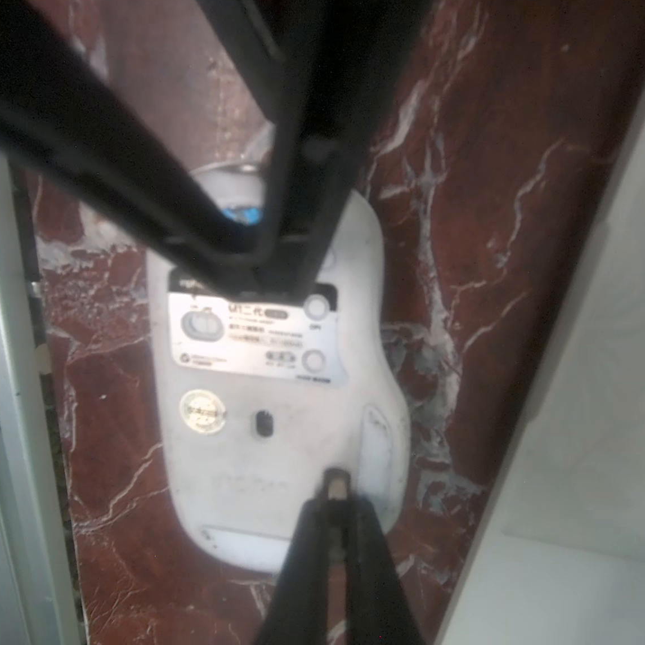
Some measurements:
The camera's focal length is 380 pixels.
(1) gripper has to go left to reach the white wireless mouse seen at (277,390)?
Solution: Yes.
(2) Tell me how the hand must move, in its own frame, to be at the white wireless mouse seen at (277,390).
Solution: Left by 1.4 cm / up by 3.2 cm / forward by 0.7 cm.
